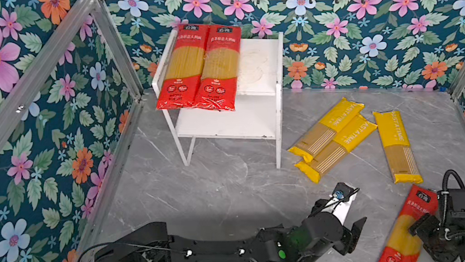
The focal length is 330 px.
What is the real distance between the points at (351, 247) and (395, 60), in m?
0.71
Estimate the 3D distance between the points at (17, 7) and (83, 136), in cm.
38.0
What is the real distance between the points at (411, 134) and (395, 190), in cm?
23.2
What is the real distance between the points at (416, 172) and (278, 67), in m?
0.54
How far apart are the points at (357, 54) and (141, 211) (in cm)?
84.9
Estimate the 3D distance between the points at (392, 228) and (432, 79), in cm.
61.5
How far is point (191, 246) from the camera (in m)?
0.49
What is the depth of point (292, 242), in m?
0.61
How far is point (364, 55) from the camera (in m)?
1.15
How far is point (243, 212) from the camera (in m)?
0.95
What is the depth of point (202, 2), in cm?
99.6
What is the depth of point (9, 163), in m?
0.71
